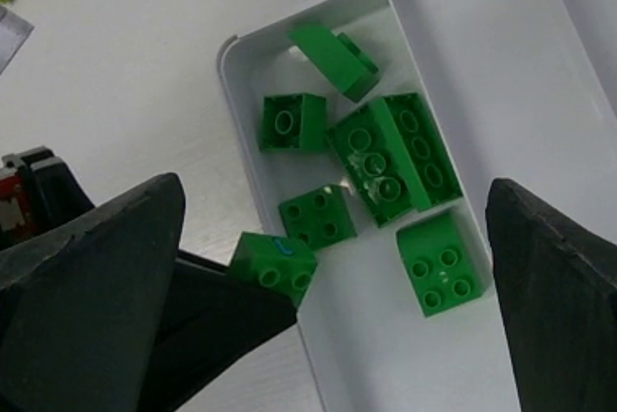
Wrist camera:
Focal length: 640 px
Which side of the frame, left or right, holds the white tray at <593, 51>?
=> right
Stitching this image onto the left end of a panorama, would the small dark green lego at <441, 272> sit nearer the stitch line than the far edge?
=> yes
If you covered the half of the photo that does show the small dark green lego at <441, 272>, which half would stay visible, right or left?
=> left
